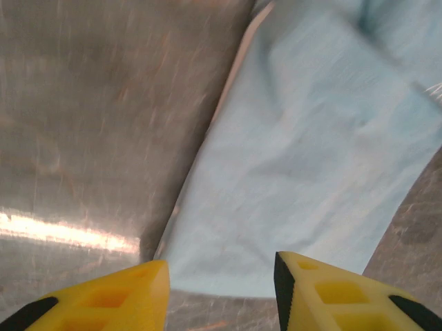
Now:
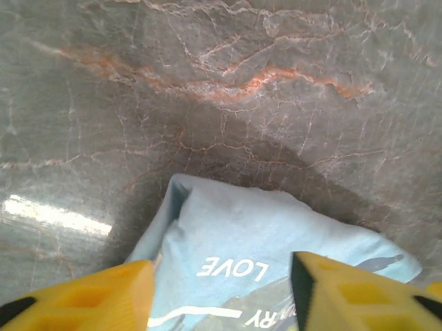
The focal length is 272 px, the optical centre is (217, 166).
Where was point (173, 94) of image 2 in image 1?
out of view
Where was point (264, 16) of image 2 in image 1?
out of view
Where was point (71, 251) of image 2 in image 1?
[70, 164]
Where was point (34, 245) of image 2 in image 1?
[33, 155]
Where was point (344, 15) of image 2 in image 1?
out of view
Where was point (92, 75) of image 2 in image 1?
out of view
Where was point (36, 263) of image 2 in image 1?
[37, 176]
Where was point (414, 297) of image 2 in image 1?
on the gripper
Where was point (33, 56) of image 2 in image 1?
out of view
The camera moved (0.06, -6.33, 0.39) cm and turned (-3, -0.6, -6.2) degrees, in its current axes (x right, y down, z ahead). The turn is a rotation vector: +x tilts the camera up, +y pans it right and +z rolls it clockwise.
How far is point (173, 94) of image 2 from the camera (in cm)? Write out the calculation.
Match in image 1: out of view, so can't triangulate
Estimated depth ≈ 12.8 cm
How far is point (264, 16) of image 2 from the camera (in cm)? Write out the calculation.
Match in image 1: out of view, so can't triangulate
Estimated depth ≈ 12.7 cm
